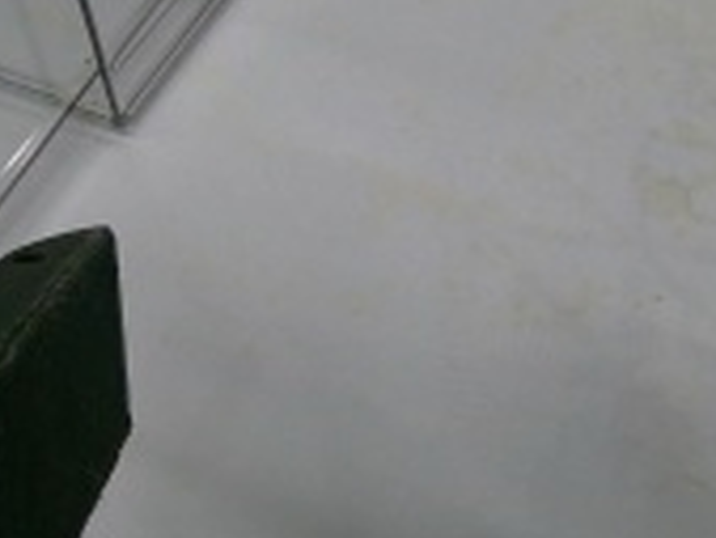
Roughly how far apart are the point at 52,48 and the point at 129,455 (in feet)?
0.303

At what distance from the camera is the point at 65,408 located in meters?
0.082

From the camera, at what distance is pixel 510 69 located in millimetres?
187

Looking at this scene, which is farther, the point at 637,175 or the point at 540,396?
the point at 637,175

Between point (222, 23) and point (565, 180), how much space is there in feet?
0.259

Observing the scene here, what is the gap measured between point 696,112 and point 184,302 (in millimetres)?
106

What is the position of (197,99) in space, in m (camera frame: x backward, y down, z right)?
(-0.181, -0.033, -0.032)

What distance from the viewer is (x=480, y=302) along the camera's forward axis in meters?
0.156

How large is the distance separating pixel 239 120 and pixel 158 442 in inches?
2.63

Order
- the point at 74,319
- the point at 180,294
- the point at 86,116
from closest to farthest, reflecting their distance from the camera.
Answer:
the point at 74,319 < the point at 180,294 < the point at 86,116

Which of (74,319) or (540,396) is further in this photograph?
(540,396)

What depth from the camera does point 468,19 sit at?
19.5 cm

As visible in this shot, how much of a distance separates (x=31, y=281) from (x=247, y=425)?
65 millimetres

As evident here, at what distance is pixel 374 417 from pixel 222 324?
0.099 ft

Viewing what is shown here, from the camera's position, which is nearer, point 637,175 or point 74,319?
point 74,319

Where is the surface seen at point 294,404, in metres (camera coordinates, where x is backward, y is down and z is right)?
(-0.146, 0.021, -0.010)

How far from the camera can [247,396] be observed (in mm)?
146

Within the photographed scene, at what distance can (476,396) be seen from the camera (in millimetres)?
147

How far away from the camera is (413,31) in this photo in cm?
19.2

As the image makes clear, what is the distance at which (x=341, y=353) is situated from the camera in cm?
15.1

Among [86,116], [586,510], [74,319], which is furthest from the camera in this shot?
[86,116]

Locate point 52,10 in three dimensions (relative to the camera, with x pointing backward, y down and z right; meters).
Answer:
(-0.195, -0.055, -0.065)

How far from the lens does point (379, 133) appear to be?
0.177m
